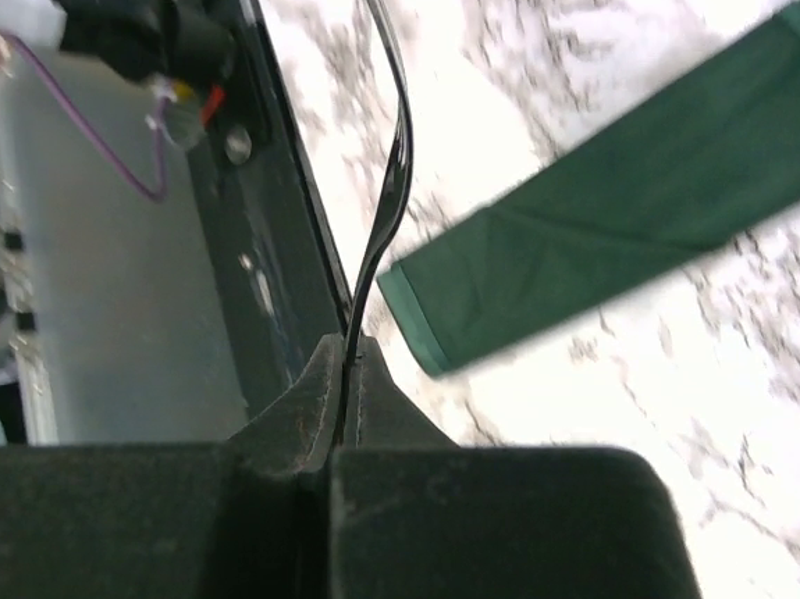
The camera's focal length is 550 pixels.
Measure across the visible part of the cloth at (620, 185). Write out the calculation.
Actual size: about 7.6 cm
Edge pixels: (590, 139), (675, 268)
Apparent size = sqrt((675 - 590)^2 + (268 - 139)^2) = 154 px
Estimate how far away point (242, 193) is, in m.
0.47
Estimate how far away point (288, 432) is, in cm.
8.3
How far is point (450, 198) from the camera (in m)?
0.35
